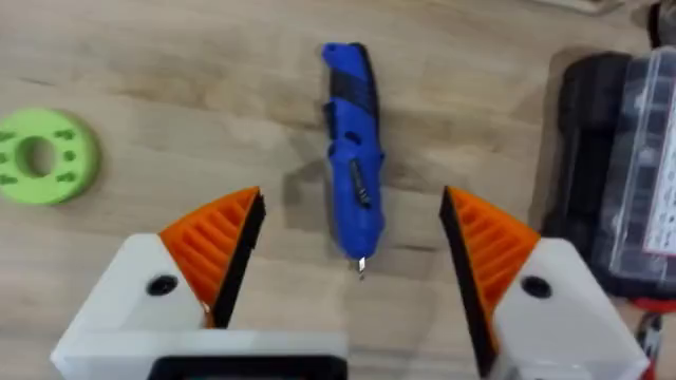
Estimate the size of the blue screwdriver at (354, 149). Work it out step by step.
Actual size ≈ 21.9 cm
Opposite edges: (346, 43), (364, 265)
Size in the image = √((364 - 346)² + (265 - 43)²) = 223 px
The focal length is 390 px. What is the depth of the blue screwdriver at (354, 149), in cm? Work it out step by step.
Depth = focal length · actual size / size in the image = 390 · 21.9 / 223 = 38.3 cm
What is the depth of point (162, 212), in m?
0.388
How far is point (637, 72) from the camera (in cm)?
35.5
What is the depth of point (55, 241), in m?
0.377
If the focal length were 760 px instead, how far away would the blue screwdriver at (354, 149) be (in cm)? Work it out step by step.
Depth = focal length · actual size / size in the image = 760 · 21.9 / 223 = 74.6 cm
